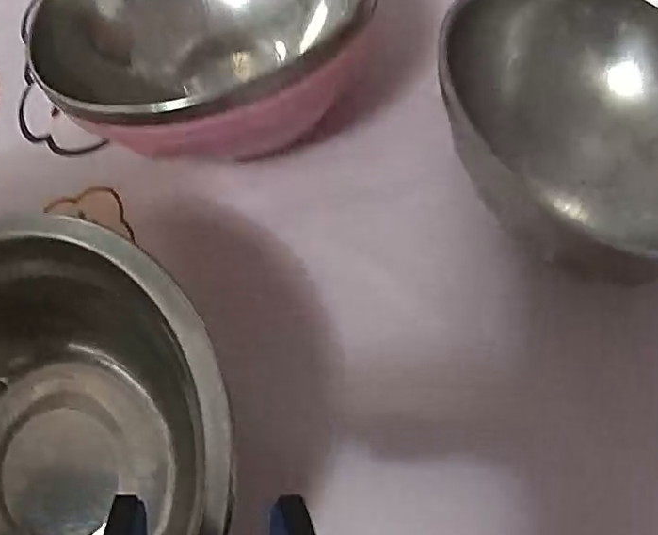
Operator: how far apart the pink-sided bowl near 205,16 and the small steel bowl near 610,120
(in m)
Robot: About 0.150 metres.
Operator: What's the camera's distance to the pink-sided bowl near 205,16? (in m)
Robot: About 0.204 metres.
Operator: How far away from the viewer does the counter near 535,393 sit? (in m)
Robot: About 0.175 metres.
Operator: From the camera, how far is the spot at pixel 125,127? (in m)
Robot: About 0.157 metres.
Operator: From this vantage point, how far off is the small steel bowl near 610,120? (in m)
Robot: About 0.179 metres.
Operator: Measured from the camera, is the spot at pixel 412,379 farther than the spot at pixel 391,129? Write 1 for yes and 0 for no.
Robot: 0
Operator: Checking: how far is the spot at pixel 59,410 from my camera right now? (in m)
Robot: About 0.181 metres.
